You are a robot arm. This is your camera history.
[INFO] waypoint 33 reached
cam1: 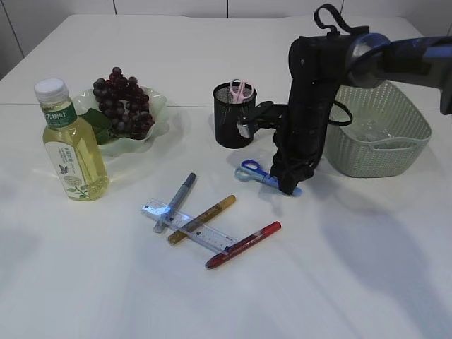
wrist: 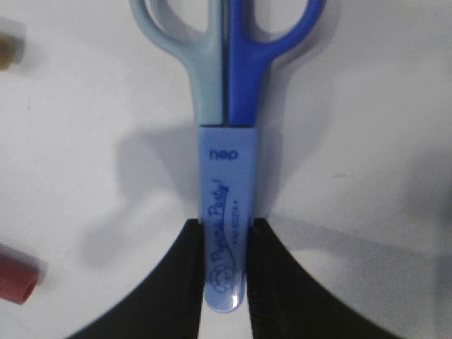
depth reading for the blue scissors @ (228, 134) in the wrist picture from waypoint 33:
10.0cm
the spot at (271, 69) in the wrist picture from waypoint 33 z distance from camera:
10.8cm
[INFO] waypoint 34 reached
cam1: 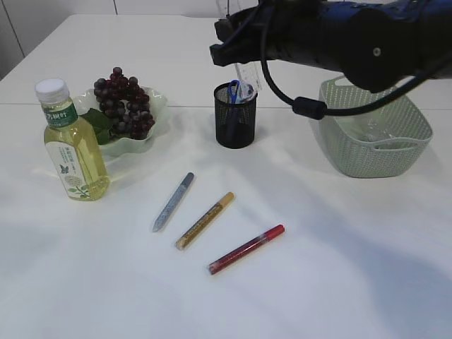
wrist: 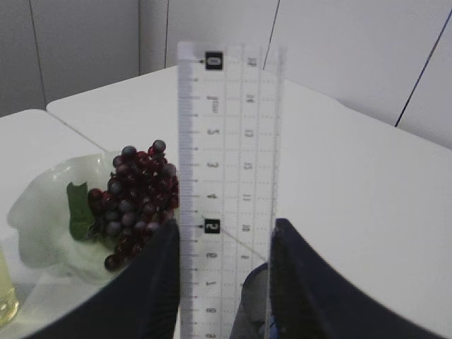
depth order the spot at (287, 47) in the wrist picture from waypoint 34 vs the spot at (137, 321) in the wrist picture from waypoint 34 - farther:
the spot at (287, 47) in the wrist picture from waypoint 34
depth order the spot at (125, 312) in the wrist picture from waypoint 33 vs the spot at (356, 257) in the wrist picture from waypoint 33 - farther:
the spot at (356, 257) in the wrist picture from waypoint 33
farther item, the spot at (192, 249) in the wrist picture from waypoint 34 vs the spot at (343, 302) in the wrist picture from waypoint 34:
the spot at (192, 249) in the wrist picture from waypoint 34
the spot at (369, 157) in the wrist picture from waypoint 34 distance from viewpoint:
71.8cm
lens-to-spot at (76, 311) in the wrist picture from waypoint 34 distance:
6.9cm
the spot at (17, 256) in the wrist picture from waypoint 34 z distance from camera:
42.2cm
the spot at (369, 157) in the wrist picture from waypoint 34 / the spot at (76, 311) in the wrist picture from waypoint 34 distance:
72.6cm
